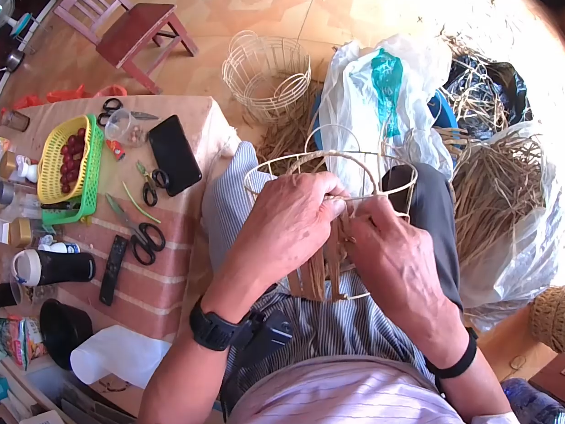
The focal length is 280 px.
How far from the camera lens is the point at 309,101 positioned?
3.038 ft

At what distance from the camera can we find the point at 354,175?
2.152 ft

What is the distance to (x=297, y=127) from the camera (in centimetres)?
93.6

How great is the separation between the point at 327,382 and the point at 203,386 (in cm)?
13.8

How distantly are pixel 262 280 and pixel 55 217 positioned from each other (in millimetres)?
594

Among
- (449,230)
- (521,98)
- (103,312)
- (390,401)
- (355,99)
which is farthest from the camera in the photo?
(521,98)

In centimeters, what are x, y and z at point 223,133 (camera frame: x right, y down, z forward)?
(-12.8, -17.3, 59.0)

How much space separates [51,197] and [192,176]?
38.3 cm

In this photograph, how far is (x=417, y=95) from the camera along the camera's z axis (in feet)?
2.348

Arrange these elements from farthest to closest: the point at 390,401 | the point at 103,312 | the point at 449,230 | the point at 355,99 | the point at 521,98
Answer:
the point at 521,98
the point at 355,99
the point at 103,312
the point at 449,230
the point at 390,401

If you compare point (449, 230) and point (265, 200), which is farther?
point (449, 230)

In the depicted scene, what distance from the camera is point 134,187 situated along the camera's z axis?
516 millimetres

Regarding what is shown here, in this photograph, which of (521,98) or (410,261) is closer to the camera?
(410,261)

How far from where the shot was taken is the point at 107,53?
31.86 inches

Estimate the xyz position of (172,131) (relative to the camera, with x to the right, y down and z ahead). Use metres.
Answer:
(-0.220, -0.165, 0.518)

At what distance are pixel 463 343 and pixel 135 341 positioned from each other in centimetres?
55.4

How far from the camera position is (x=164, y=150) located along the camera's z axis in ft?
1.687

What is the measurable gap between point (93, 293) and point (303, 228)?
1.799 ft

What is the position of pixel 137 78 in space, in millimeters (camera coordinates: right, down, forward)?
(-581, -550, 924)

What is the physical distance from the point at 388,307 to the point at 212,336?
6.76 inches

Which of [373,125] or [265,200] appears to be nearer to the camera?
[265,200]

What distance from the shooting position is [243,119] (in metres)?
0.966

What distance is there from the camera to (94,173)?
51.7 centimetres
